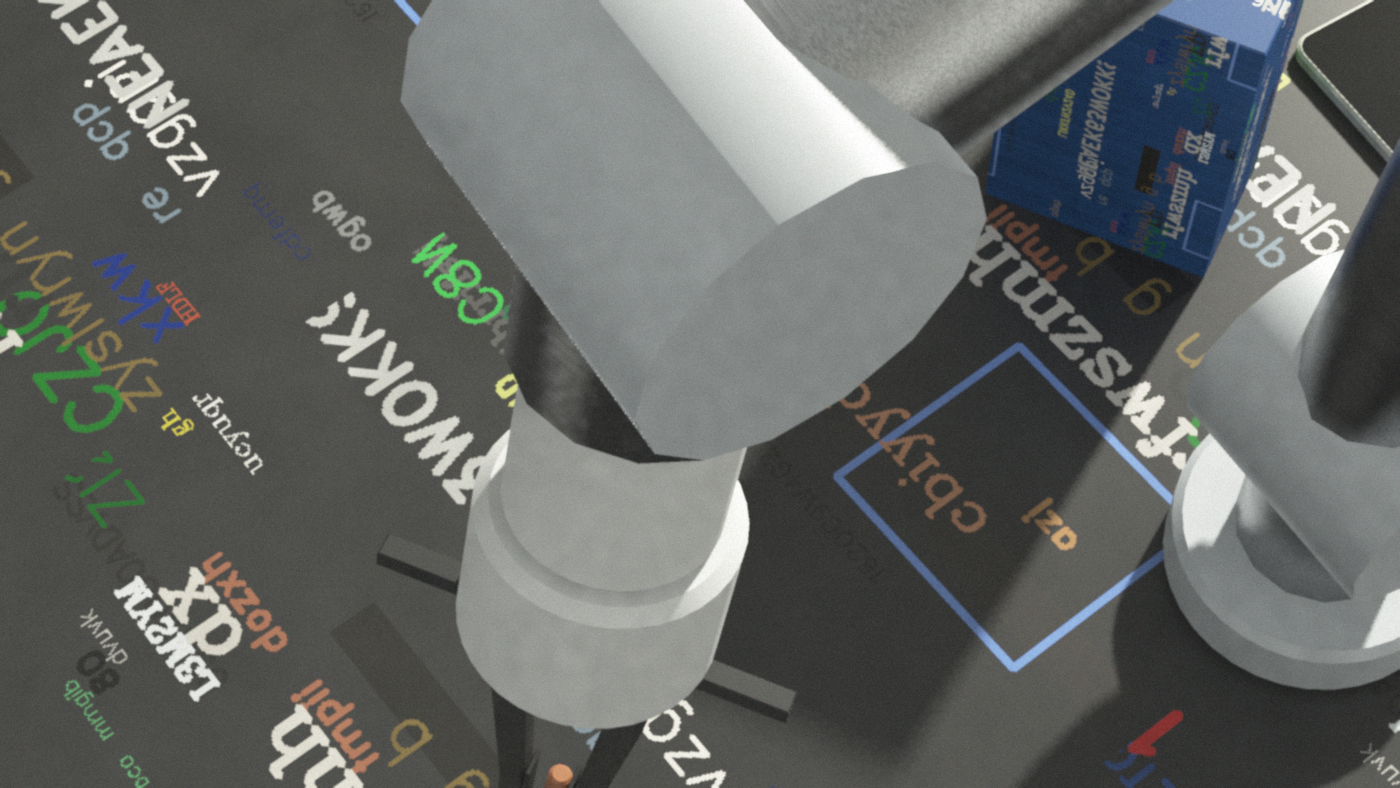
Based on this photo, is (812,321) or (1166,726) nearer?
(812,321)

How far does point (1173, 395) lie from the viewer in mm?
1201

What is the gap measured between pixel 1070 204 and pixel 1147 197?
4.4 cm

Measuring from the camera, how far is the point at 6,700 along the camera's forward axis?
113.6cm

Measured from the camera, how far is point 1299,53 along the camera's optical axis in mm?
1284

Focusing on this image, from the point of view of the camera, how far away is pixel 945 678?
1.135 m

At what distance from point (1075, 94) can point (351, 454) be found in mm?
356

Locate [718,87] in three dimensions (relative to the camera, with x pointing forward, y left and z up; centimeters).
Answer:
(57.4, -0.4, 6.6)

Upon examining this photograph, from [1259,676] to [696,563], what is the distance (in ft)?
1.591

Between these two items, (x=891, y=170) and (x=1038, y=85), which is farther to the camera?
(x=1038, y=85)

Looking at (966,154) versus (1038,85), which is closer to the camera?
(1038,85)

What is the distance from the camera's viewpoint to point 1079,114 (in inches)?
46.10

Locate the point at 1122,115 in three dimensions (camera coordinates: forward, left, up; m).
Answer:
(1.157, -0.183, 0.121)

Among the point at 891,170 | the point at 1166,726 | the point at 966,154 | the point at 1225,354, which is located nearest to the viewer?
the point at 891,170

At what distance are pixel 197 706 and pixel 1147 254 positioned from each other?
474 millimetres

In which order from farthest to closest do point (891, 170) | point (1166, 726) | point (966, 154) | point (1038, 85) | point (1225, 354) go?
point (966, 154) > point (1166, 726) > point (1225, 354) > point (1038, 85) > point (891, 170)

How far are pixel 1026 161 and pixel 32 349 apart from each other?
46.2cm

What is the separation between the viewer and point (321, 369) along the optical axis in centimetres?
121.4

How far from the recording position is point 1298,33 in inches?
51.11

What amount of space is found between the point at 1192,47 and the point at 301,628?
0.449 m

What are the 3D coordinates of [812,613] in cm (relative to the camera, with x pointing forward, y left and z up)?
(115.1, -4.8, -9.4)

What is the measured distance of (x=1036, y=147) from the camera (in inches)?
47.47

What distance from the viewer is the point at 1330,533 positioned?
102.0 cm
